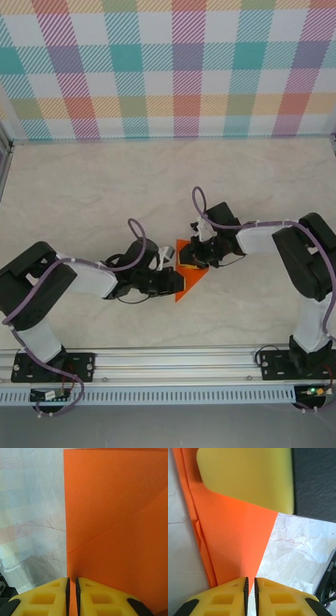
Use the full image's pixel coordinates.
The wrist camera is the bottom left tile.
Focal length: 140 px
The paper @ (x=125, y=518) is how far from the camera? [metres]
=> Approx. 0.057 m.
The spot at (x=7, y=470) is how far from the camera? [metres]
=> Approx. 0.127 m.
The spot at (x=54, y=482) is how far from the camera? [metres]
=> Approx. 0.083 m.
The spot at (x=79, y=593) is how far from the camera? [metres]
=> Approx. 0.074 m.
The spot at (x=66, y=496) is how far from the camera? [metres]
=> Approx. 0.077 m.
